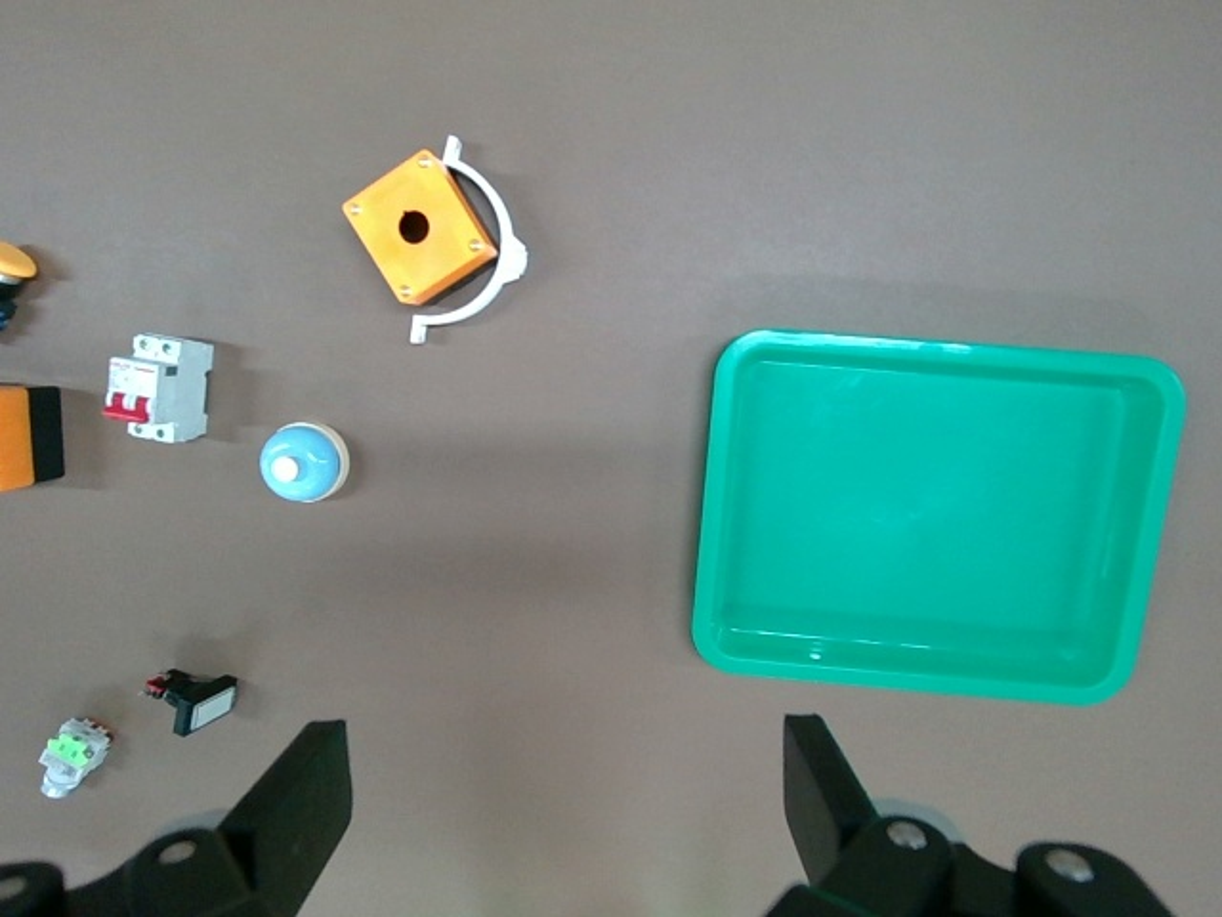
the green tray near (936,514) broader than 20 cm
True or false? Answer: true
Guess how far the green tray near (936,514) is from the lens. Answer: 22.2 in
